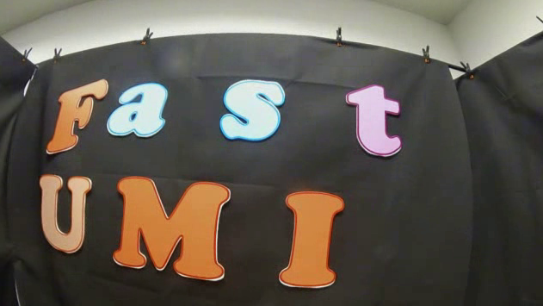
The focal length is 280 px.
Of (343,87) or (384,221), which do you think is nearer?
(384,221)

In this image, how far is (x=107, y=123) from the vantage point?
2.808 ft

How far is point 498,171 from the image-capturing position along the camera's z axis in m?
0.721

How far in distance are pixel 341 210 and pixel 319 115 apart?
1.134 feet

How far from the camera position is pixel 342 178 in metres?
0.786

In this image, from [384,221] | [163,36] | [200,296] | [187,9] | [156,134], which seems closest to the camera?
[200,296]

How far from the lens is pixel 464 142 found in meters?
0.877

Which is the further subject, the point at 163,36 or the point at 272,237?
the point at 163,36

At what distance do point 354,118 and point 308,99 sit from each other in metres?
0.164

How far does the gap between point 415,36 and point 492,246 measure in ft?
6.282

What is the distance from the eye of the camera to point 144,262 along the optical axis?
26.98 inches

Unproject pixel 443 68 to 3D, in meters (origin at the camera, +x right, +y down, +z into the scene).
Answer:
(0.767, -0.480, 1.036)

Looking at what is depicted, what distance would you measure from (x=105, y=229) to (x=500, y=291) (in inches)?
49.39

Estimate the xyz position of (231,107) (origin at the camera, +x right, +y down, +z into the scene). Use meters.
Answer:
(-0.128, -0.169, 0.873)

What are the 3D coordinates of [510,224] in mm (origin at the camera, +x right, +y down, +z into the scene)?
(751, 204, 593)

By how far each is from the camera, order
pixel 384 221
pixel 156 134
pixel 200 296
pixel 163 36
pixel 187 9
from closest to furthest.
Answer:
1. pixel 200 296
2. pixel 384 221
3. pixel 156 134
4. pixel 163 36
5. pixel 187 9

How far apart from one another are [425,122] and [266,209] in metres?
0.669

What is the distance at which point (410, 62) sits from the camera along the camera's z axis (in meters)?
1.033

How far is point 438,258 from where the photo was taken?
69.4 centimetres

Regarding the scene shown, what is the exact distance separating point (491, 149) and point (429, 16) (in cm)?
212.7

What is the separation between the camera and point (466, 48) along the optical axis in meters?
1.787

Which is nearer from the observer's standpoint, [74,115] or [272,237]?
[272,237]

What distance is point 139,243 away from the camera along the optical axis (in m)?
0.709
